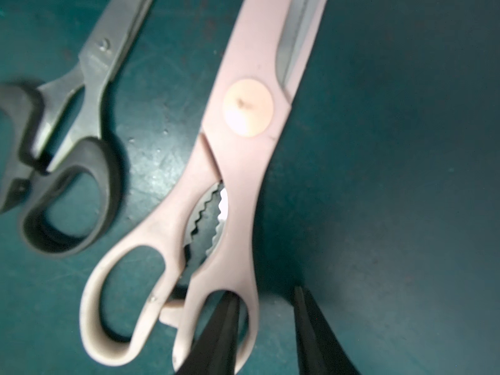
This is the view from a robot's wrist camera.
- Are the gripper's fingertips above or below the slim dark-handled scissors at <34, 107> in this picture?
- Below.
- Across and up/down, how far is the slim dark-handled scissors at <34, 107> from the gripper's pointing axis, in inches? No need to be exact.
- Left 3 inches / up 3 inches.
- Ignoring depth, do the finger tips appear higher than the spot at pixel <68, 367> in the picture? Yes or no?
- Yes.
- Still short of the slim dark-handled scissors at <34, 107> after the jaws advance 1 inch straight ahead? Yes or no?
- No.
